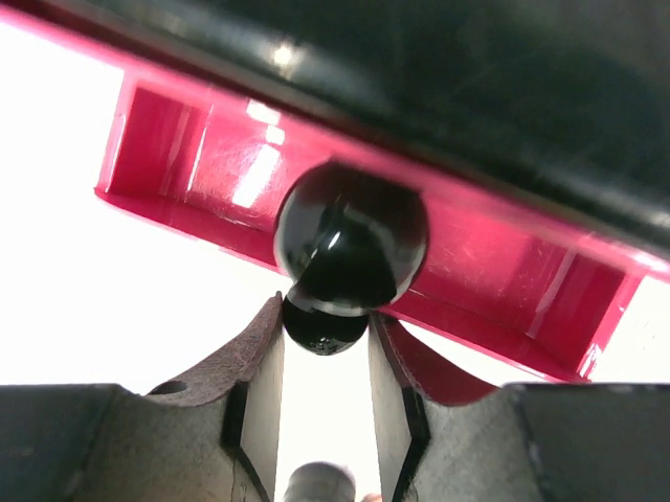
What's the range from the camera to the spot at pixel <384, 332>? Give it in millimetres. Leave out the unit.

112

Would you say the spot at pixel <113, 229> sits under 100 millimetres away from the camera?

No.

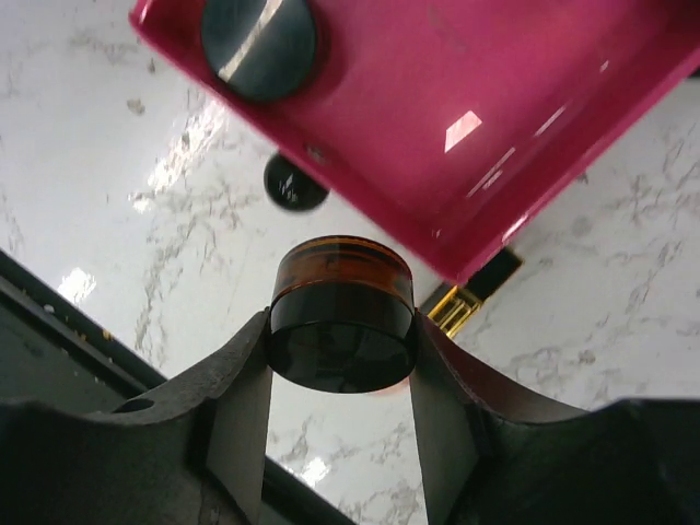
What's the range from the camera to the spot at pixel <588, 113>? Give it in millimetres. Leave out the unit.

175

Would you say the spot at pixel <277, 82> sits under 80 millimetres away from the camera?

No.

